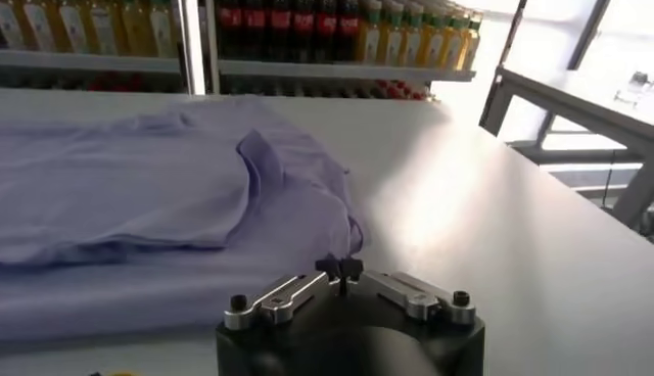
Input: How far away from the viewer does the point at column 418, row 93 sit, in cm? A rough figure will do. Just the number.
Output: 137
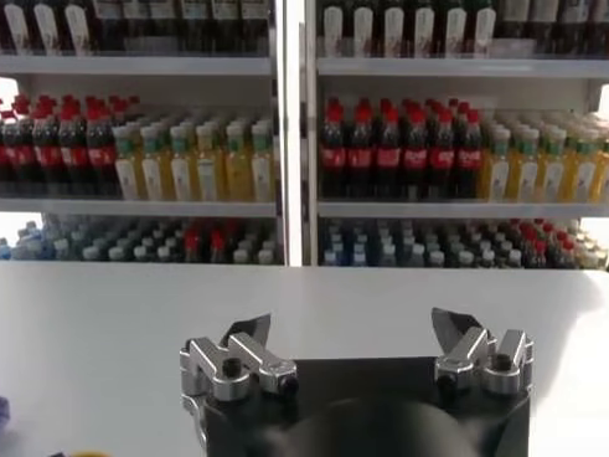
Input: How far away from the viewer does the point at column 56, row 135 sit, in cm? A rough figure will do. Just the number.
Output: 114
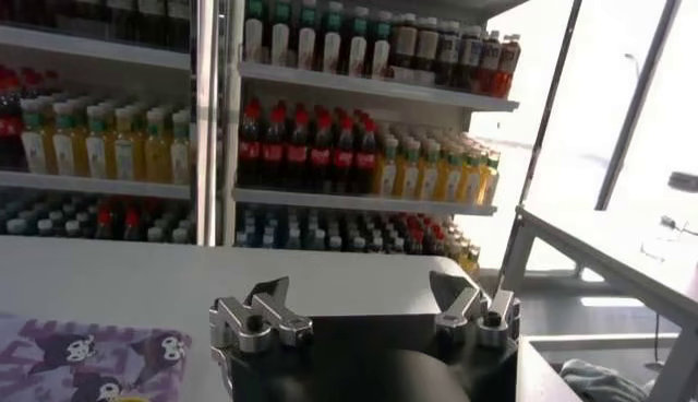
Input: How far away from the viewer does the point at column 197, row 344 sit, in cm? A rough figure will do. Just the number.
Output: 37
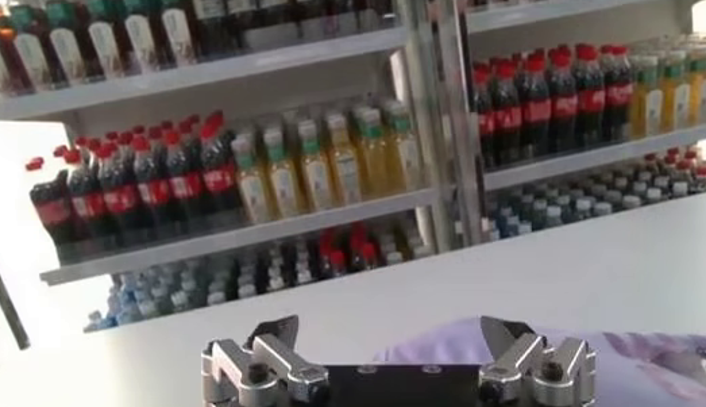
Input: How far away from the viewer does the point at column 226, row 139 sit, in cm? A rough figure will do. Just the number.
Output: 102
